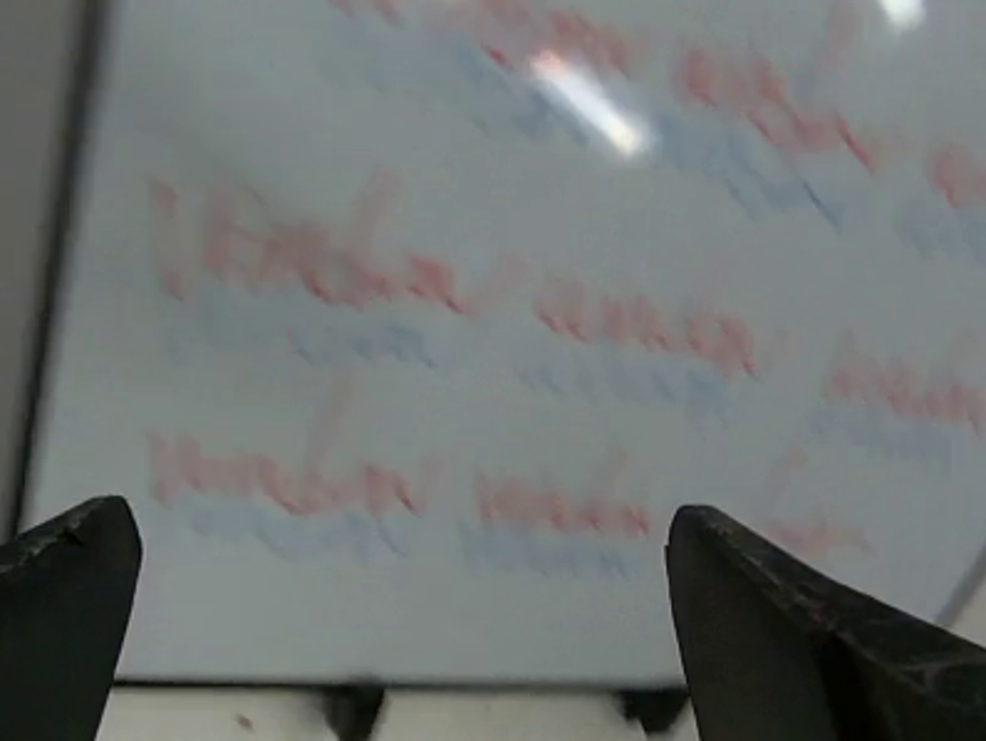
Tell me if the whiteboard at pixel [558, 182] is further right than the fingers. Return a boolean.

True

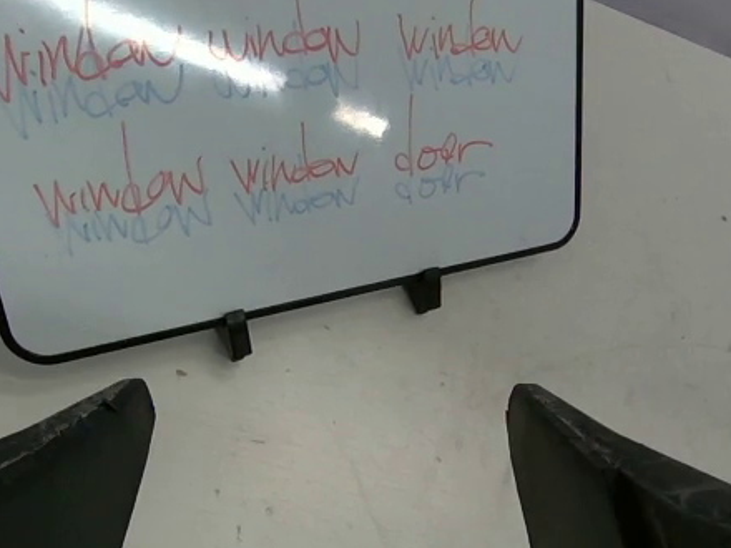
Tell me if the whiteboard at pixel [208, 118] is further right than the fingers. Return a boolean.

False

